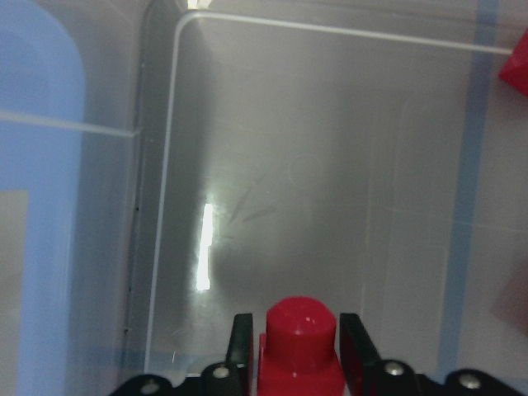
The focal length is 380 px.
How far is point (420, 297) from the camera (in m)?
0.19
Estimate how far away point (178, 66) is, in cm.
17.8
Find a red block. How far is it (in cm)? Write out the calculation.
Position in the image: (298, 358)
Endpoints: (260, 346), (332, 346)
Size in pixels = 332 − 260 = 72 px
Real size ≈ 2.6 cm
Distance from the camera = focal length × real size ÷ size in pixels = 380 × 2.6 ÷ 72 = 13.7 cm
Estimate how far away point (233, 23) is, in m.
0.18
